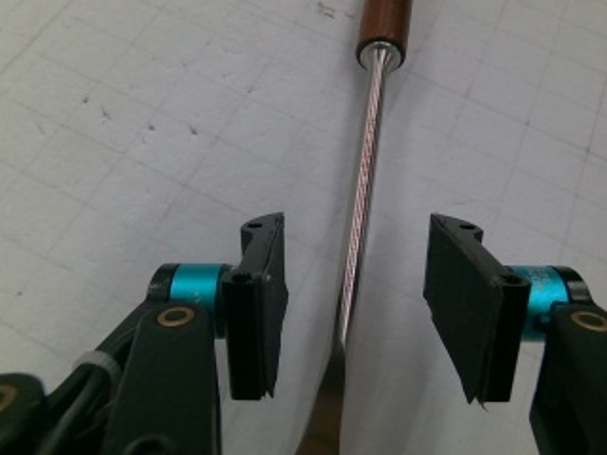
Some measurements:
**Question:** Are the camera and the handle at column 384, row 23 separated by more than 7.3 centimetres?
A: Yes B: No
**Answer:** A

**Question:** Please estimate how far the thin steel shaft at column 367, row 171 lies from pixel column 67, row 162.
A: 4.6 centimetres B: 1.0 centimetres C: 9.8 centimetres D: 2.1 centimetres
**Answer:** C

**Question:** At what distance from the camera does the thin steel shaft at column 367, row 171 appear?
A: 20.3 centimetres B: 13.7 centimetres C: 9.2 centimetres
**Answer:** B

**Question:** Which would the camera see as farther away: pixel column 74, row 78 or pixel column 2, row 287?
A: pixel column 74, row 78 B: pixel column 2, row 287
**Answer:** A

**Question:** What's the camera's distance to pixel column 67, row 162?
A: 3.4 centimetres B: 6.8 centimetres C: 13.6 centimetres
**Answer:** C

